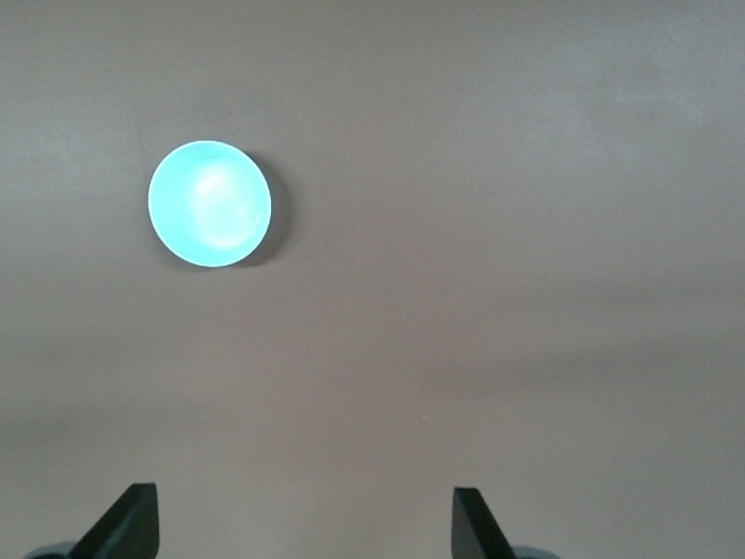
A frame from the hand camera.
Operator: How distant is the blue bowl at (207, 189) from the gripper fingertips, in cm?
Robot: 42.7 cm
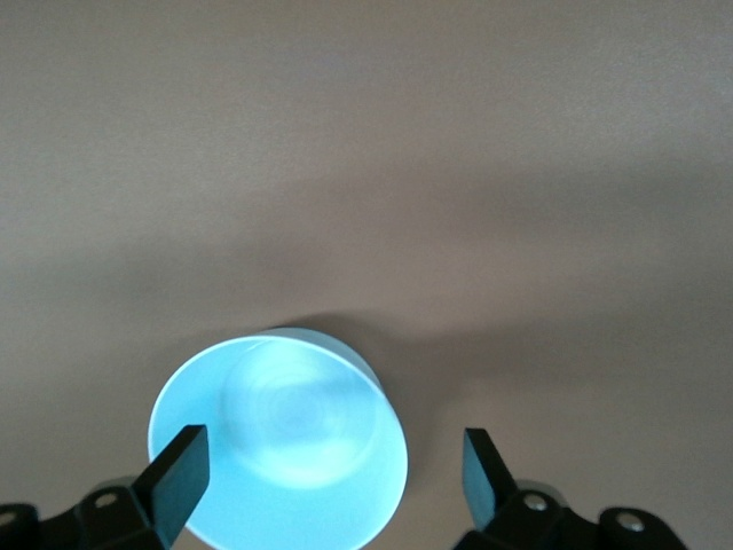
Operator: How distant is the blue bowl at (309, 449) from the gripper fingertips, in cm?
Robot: 9.2 cm
